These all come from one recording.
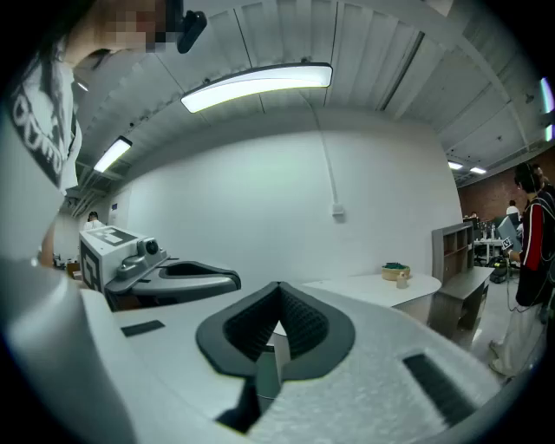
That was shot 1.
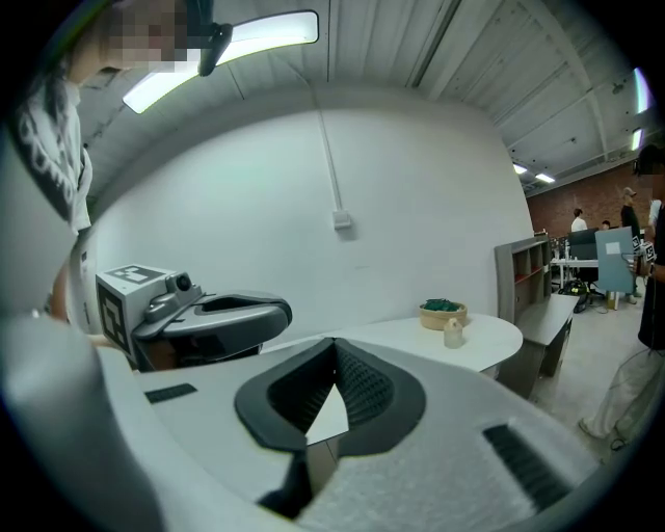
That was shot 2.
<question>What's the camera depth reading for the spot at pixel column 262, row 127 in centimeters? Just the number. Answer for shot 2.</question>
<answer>86.6</answer>
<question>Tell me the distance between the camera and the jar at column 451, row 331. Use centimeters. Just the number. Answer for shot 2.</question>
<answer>45.4</answer>
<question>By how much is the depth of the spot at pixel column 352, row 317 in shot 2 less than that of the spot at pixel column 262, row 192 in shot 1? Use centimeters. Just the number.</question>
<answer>35.6</answer>
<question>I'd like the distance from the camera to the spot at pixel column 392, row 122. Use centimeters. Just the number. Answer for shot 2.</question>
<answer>90.2</answer>
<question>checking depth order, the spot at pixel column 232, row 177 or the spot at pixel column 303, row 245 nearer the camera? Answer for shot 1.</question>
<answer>spot at pixel column 303, row 245</answer>
